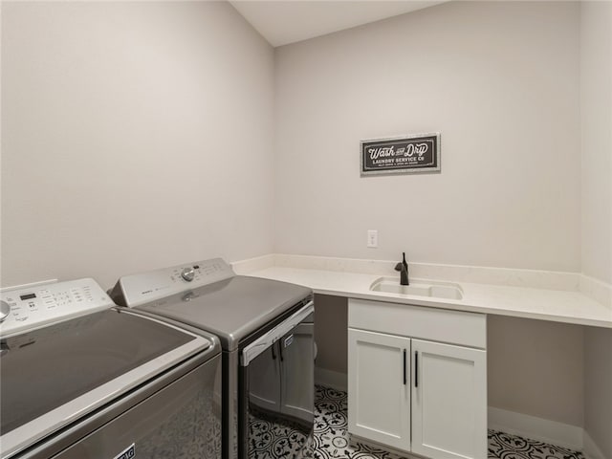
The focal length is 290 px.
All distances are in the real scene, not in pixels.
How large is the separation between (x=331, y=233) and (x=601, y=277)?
1521 millimetres

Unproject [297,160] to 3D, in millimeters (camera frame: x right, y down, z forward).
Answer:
(-66, -566, 2404)

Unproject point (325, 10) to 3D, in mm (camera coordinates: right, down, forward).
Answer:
(132, -1475, 1986)

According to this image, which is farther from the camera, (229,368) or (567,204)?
(567,204)

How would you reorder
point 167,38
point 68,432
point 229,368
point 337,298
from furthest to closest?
1. point 337,298
2. point 167,38
3. point 229,368
4. point 68,432

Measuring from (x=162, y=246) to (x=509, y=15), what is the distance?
240cm

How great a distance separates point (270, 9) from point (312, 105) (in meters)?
0.68

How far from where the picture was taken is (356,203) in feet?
7.22

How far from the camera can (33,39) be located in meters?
1.01

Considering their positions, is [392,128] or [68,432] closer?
[68,432]

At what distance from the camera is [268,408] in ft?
3.70

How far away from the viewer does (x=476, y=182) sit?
1.86 meters

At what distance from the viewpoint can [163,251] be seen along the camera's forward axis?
1.50m

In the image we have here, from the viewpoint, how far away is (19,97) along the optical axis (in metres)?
0.98

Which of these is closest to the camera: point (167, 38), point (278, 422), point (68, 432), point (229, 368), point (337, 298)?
point (68, 432)

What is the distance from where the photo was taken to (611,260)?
1.35 meters

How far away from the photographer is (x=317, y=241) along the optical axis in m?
2.34

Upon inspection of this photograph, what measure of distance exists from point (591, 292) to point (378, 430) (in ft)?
4.34

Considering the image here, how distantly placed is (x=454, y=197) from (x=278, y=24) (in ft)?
5.73

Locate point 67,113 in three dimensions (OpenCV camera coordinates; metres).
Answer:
(-0.90, -0.44, 1.11)

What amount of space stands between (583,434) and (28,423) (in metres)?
2.47

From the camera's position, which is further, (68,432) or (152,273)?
(152,273)

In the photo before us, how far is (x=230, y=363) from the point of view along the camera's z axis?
3.04ft
